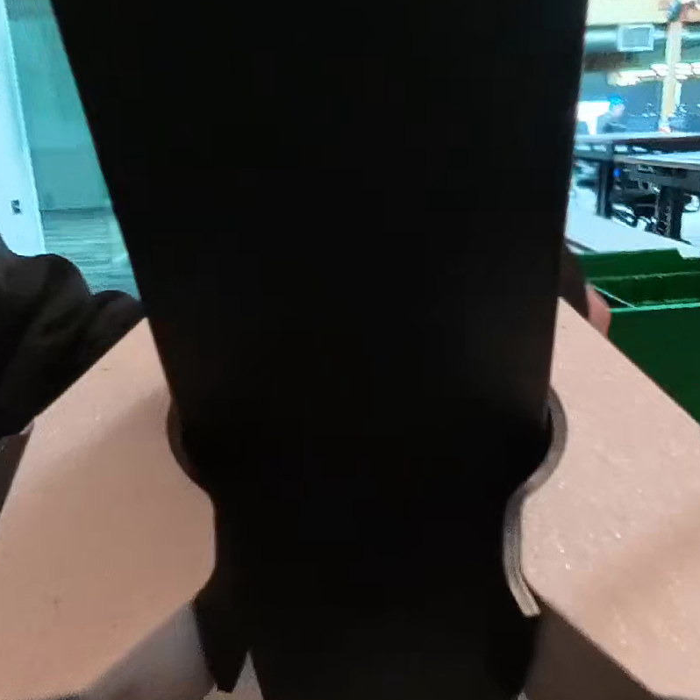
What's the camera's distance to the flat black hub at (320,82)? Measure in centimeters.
6.6 cm.
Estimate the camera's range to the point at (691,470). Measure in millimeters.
84 mm.
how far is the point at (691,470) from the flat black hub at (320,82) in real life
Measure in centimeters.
6.2 cm.
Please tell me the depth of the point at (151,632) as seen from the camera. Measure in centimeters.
6.7 cm.
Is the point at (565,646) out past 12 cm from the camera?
Nope.
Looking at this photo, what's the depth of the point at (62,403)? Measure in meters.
0.097 m.
